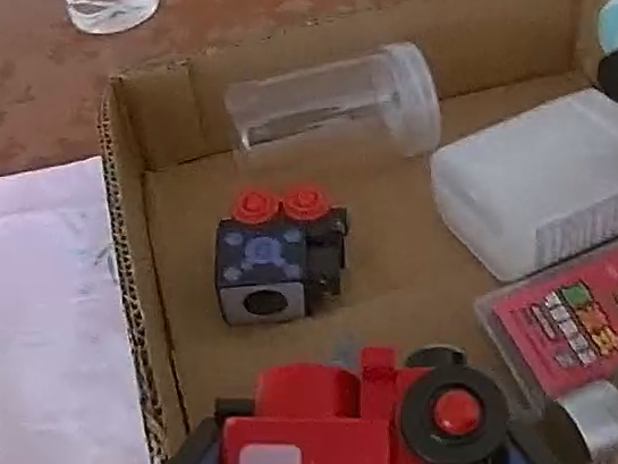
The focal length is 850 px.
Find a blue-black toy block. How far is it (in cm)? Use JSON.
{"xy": [276, 260], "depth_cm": 32.1}
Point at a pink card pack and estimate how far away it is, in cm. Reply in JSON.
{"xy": [593, 322], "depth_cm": 31.4}
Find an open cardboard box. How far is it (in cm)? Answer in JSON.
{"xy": [140, 294], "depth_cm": 28.5}
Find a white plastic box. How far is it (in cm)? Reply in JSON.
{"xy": [553, 186], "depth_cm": 32.3}
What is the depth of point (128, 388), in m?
0.33
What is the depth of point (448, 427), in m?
0.13
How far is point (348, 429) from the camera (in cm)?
13.3
